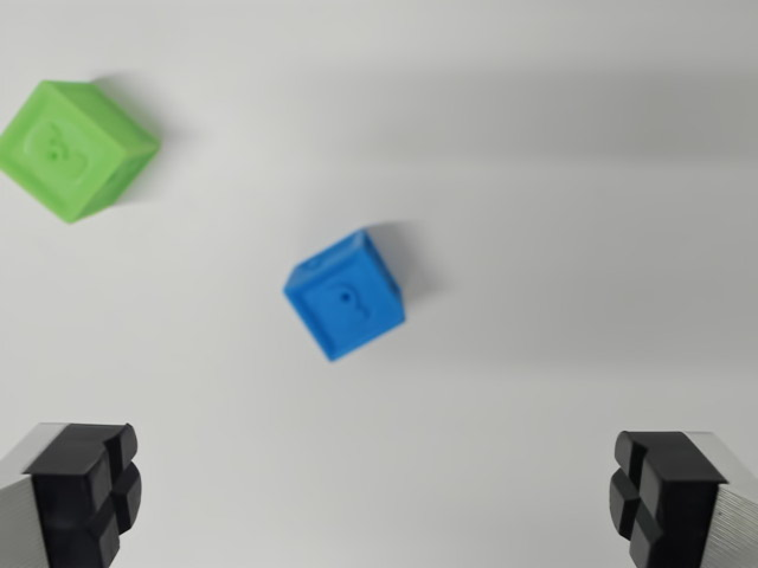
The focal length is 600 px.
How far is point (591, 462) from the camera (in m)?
0.437
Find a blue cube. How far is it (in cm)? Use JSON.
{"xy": [344, 292], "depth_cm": 34.7}
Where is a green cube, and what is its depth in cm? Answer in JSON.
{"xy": [72, 148], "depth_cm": 32.4}
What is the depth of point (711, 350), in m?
0.412
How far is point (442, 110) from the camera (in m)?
0.365
